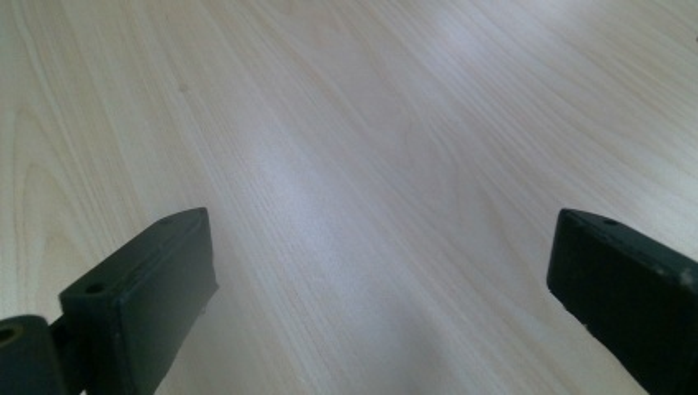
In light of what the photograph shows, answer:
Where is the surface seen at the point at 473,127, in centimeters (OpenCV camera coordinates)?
(7.3, -4.1, 20.8)

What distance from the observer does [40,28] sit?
221mm

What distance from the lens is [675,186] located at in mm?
198

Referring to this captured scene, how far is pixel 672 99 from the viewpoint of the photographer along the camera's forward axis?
0.765ft

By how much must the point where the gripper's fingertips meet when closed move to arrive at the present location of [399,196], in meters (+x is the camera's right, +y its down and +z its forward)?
(0.017, -0.007, 0.070)

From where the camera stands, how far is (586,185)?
0.636 feet

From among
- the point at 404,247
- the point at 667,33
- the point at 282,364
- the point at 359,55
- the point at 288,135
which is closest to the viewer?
the point at 282,364

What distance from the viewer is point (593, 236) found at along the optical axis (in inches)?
3.13

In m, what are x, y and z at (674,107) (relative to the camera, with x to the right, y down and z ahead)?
(0.210, -0.058, 0.229)

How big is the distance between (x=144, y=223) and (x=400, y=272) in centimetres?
12.1

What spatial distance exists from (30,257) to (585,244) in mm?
206

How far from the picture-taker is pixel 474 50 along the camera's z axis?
0.243 m

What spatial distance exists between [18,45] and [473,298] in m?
0.291

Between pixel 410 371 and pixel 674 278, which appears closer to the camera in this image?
pixel 674 278

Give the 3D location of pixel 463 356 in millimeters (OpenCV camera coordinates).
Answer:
(47, 66, 147)

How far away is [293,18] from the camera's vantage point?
9.65 inches

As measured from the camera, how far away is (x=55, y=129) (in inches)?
7.33

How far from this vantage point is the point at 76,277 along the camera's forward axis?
0.495ft

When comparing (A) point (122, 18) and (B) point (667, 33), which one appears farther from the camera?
(B) point (667, 33)

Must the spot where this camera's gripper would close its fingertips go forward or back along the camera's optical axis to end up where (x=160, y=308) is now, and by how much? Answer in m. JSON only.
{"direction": "back", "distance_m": 0.041}

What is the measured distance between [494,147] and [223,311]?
0.164 meters

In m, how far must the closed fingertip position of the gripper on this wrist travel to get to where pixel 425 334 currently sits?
0.068

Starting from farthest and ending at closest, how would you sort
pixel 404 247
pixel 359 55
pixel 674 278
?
pixel 359 55 → pixel 404 247 → pixel 674 278

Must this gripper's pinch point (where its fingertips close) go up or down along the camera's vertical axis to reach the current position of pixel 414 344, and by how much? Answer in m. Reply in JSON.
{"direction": "down", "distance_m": 0.055}

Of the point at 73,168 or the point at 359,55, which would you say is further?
the point at 359,55

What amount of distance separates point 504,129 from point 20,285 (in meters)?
0.248

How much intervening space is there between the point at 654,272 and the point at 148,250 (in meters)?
0.097
